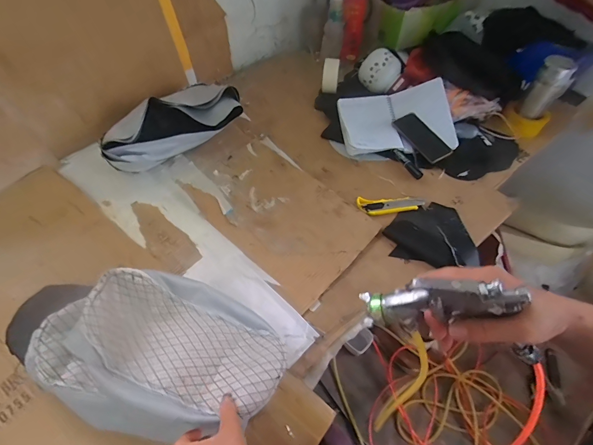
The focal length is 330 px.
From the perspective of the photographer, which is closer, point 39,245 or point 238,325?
point 238,325

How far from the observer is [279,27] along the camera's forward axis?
106.4 centimetres

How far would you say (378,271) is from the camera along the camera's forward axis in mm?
677

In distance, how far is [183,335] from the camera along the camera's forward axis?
0.525 meters

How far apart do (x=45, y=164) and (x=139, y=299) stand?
22.60 inches

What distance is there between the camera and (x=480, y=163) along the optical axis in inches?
32.17

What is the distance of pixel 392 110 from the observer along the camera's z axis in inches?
34.92

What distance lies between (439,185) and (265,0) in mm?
750

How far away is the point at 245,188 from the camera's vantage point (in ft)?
2.585

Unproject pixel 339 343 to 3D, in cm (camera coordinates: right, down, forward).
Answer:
(8.2, 22.9, 61.8)

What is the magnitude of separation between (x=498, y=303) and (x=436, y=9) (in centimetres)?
90.7

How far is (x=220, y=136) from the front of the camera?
34.33 inches

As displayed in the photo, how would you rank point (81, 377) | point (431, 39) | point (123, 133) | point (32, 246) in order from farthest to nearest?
point (431, 39)
point (123, 133)
point (32, 246)
point (81, 377)

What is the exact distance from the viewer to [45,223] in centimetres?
72.6

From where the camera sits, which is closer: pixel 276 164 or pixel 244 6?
pixel 276 164

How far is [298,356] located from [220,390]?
157 millimetres

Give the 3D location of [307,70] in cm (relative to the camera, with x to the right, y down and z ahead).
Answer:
(3.4, -47.0, 101.8)

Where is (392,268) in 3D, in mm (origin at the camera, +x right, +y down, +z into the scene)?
(198, 95, 680)

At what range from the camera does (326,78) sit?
919mm

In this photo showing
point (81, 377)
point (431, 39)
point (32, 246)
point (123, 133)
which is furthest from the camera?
point (431, 39)

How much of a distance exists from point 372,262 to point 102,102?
0.765m

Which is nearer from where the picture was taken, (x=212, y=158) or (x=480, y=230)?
(x=480, y=230)

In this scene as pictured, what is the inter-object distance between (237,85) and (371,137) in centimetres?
44.6
